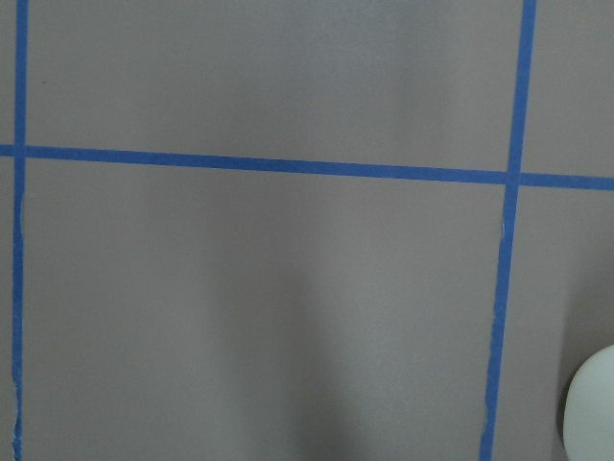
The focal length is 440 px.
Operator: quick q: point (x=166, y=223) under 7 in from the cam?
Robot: nope
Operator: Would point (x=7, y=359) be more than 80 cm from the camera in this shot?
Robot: nope
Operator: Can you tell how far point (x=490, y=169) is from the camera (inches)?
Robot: 13.5 in.
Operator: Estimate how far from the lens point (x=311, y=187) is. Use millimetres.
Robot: I'd say 355 mm.
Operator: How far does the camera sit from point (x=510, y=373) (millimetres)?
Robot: Roughly 354 mm.
